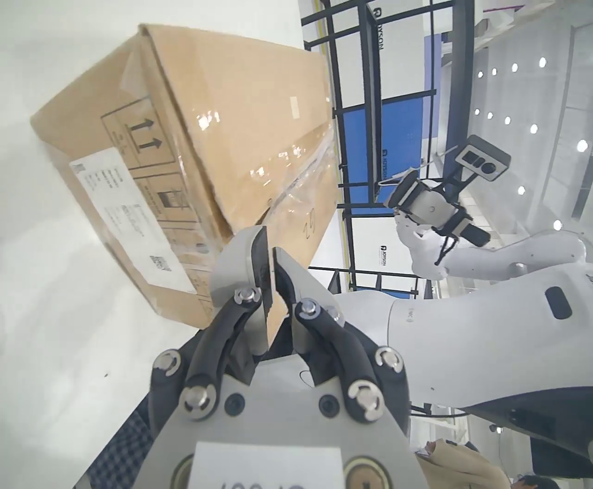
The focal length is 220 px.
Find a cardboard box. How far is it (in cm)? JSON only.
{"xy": [178, 141], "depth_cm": 11.1}
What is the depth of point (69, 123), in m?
0.13
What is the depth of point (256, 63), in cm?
15.6
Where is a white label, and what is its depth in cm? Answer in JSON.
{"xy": [104, 175], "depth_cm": 15.0}
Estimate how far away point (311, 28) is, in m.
2.15
